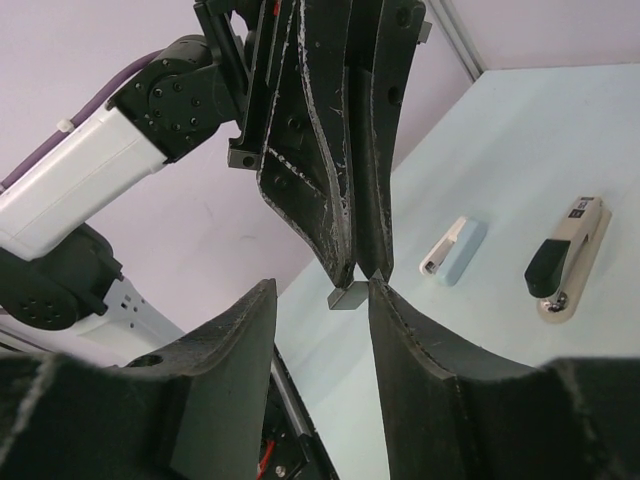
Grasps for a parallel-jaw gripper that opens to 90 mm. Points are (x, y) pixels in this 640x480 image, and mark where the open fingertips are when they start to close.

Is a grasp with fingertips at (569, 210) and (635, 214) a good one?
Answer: No

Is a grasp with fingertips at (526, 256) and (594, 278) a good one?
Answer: Yes

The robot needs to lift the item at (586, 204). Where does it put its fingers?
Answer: [[530, 251], [600, 258]]

